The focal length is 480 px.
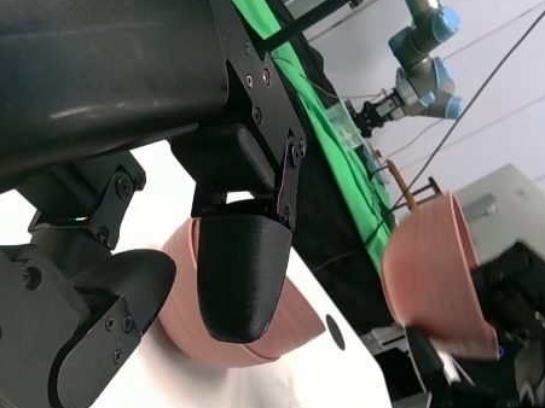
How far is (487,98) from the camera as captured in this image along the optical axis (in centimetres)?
227.6

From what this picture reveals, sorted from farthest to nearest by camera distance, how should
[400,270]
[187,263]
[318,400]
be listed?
1. [318,400]
2. [400,270]
3. [187,263]

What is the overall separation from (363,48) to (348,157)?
4.024 ft

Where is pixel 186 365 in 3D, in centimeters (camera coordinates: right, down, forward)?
(-6.0, 11.4, 32.8)

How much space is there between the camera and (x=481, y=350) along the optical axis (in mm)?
291

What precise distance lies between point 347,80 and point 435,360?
6.957 feet

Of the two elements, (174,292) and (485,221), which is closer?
(174,292)

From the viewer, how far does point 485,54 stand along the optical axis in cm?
221.1

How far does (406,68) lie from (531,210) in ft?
2.071

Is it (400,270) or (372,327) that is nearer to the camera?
(400,270)

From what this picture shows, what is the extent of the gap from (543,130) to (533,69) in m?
0.296

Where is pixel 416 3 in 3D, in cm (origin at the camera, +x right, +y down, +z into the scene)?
(42.9, -60.4, 150.7)

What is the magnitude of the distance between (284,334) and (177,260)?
0.296 ft

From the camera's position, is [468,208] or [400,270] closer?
[400,270]

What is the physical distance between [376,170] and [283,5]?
0.581 meters

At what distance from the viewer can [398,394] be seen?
161.9 centimetres

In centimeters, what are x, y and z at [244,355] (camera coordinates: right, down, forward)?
(-1.9, 10.1, 31.4)

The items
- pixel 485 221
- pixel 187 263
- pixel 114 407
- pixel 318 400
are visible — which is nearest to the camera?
pixel 114 407

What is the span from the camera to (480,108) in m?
2.290

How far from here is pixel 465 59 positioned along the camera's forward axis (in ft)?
7.286

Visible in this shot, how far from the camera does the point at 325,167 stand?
1052mm

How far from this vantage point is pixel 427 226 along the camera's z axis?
0.338 metres

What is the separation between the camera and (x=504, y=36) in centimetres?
218.0
